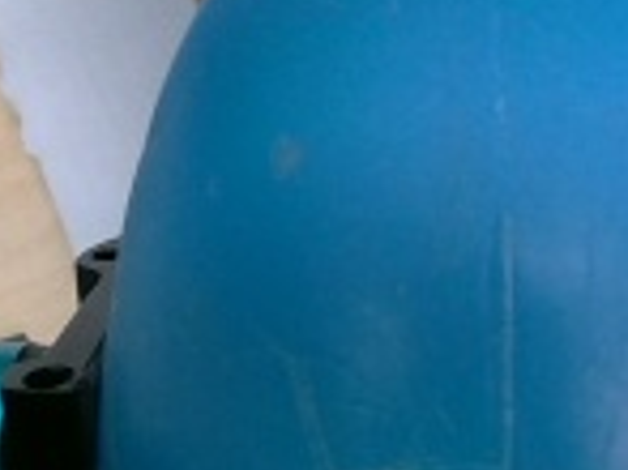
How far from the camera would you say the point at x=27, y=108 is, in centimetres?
39.2 centimetres from the camera.
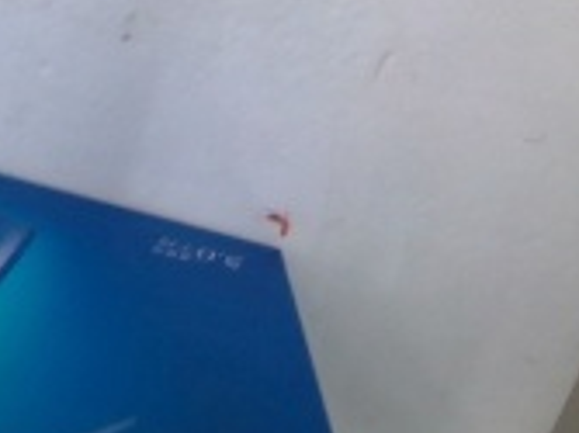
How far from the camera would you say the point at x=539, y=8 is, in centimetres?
28.8 centimetres from the camera.
